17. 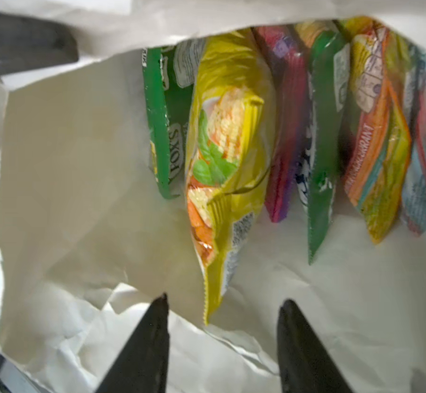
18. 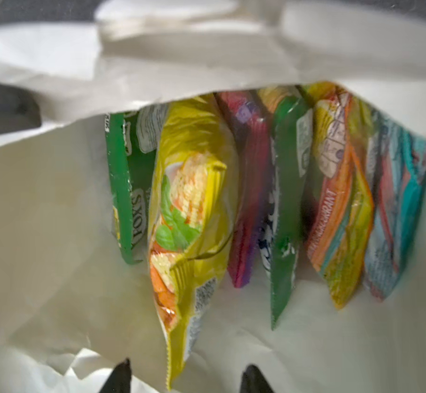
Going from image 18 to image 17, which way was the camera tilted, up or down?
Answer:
down
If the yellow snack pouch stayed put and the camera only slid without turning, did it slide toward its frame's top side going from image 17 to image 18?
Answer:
yes
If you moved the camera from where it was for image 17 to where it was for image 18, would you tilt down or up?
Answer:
up
